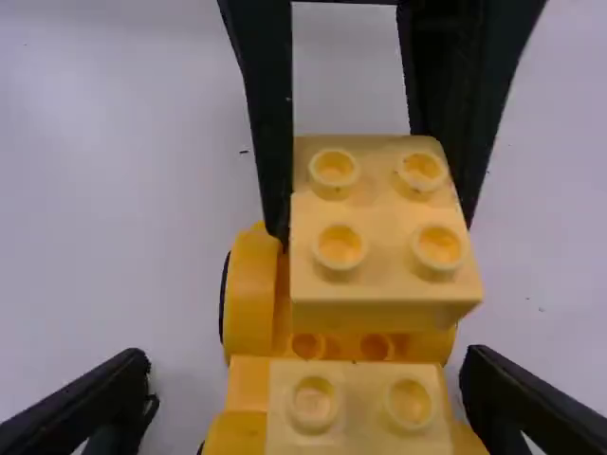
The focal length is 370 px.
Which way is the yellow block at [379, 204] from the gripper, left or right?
For the yellow block at [379, 204], it's right.

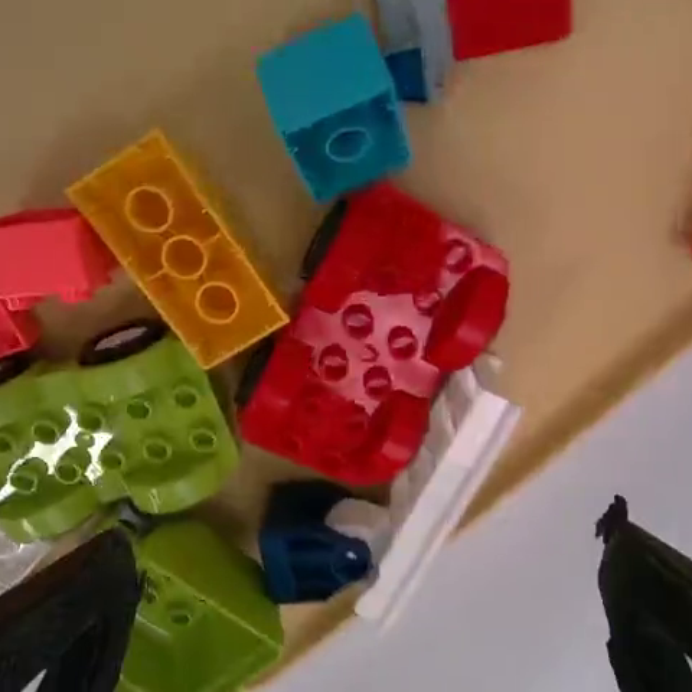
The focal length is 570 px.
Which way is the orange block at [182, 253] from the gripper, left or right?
For the orange block at [182, 253], it's left.

